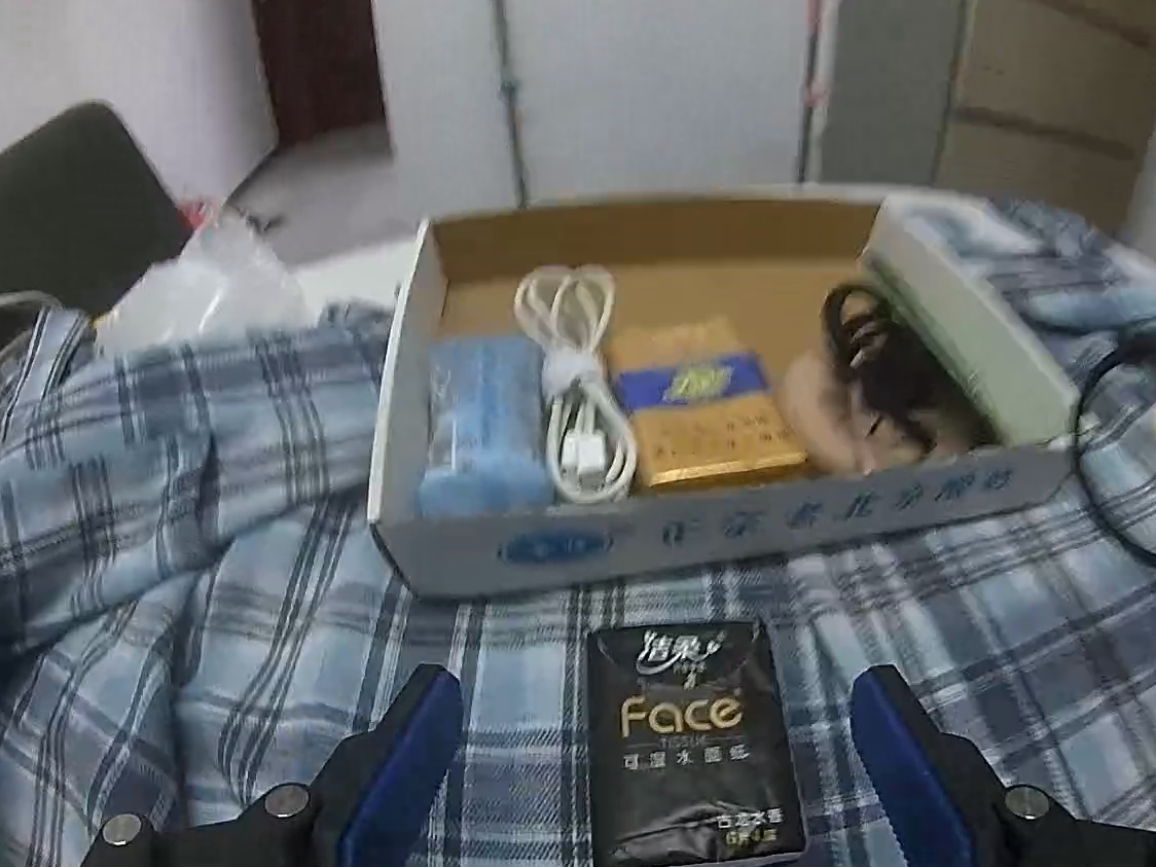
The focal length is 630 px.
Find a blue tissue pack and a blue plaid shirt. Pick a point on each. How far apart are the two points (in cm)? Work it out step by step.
Blue tissue pack: pixel (482, 378), depth: about 20.2 cm
Blue plaid shirt: pixel (156, 611), depth: about 15.7 cm
Gap across the image: about 13.1 cm
Depth gap = 20.2 - 15.7 = 4.5 cm
Distance = sqrt(gap across the image^2 + depth gap^2) = sqrt(13.1^2 + 4.5^2) = 13.9 cm
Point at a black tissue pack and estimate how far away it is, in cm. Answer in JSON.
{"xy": [694, 788], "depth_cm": 13.1}
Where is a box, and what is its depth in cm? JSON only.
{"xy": [757, 258], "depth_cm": 31.3}
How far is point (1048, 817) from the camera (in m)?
0.065
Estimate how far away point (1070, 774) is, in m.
0.147
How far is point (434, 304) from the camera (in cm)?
25.7
